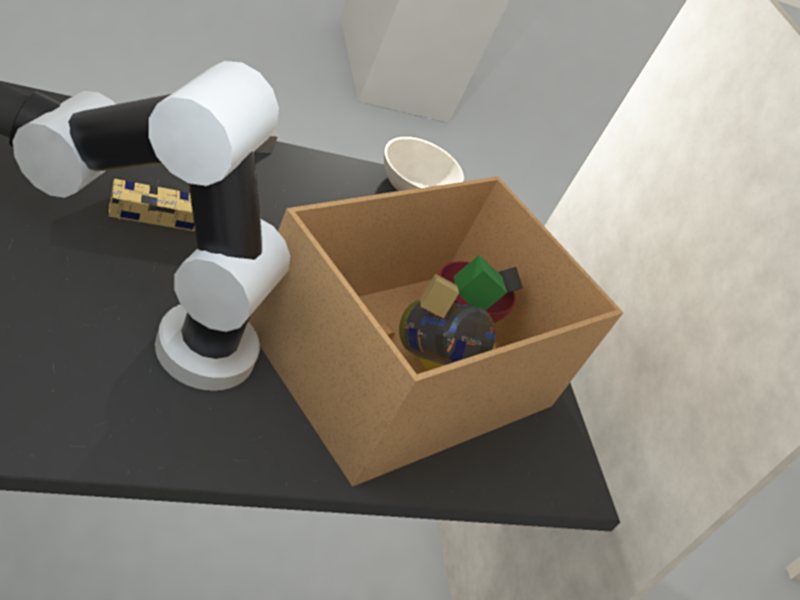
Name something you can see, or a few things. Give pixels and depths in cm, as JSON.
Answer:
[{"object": "jar", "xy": [446, 333], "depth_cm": 124.3}, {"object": "block", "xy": [439, 296], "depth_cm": 123.6}]

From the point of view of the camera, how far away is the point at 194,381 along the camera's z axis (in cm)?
120.6

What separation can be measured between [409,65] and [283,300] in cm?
230.2

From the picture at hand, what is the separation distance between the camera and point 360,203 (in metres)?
1.270

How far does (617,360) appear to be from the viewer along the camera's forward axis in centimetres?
164.5

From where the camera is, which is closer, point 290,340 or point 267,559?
point 290,340

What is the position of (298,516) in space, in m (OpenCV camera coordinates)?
(-0.231, 0.492, 2.095)

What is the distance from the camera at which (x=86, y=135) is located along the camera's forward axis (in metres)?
1.143

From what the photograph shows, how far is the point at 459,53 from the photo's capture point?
3367mm

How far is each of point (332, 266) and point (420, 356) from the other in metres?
0.237

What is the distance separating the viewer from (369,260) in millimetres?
1397

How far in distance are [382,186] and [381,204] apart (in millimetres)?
408

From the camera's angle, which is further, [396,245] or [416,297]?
[416,297]

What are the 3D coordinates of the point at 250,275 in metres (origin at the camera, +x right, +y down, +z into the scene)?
(-0.180, -0.030, 1.112)

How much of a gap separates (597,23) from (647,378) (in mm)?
3788

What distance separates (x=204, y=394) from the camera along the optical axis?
121.7cm

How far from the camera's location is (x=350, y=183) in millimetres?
1672

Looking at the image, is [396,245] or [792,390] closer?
[792,390]
